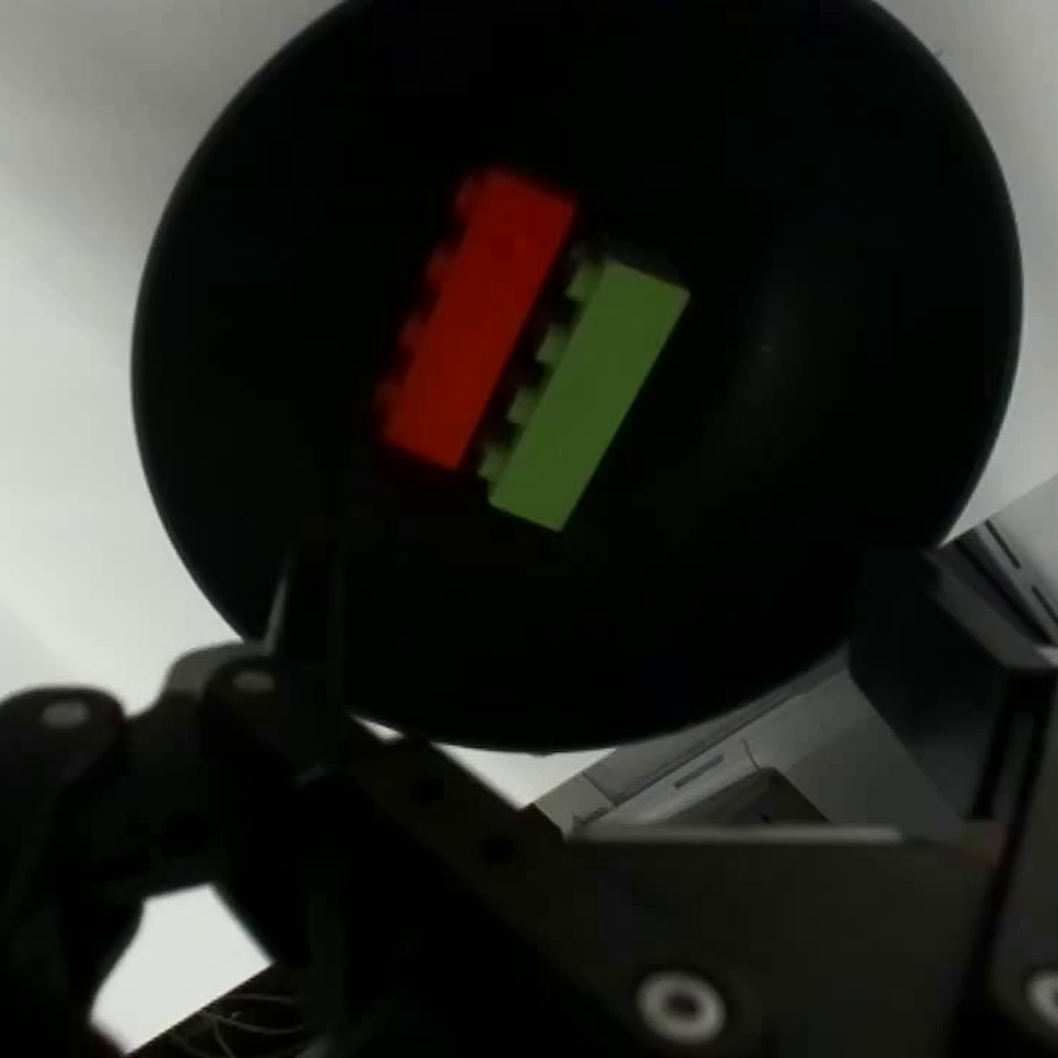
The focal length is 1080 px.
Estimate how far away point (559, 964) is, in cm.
7.0
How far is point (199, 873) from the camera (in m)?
0.117
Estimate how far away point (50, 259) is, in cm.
26.1
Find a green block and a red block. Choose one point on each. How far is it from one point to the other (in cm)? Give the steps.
Green block: pixel (603, 354), depth: about 23.0 cm
Red block: pixel (491, 269), depth: about 22.8 cm
Gap in the image plane: about 3.0 cm
Depth gap = 23.0 - 22.8 = 0.2 cm
Total distance = sqrt(gap in the image plane^2 + depth gap^2) = sqrt(3.0^2 + 0.2^2) = 3.0 cm
